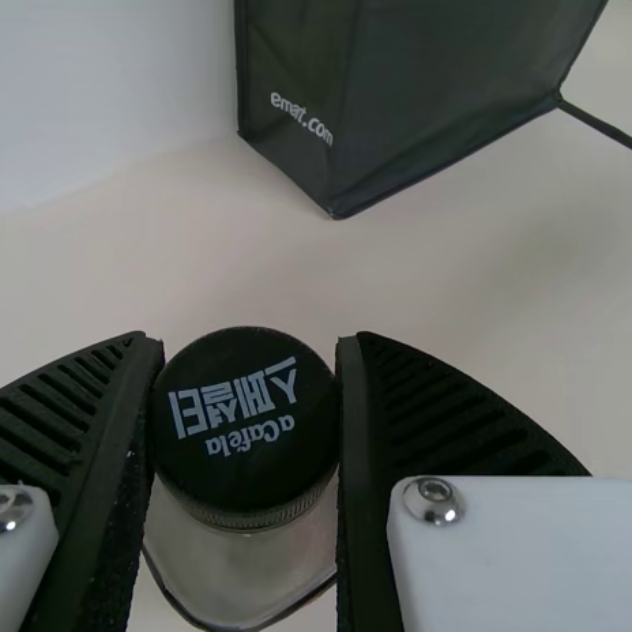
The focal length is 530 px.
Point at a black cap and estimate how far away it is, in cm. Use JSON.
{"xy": [247, 399], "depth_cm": 10.5}
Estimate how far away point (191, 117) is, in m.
0.42
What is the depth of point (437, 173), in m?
0.43
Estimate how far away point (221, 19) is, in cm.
37.5
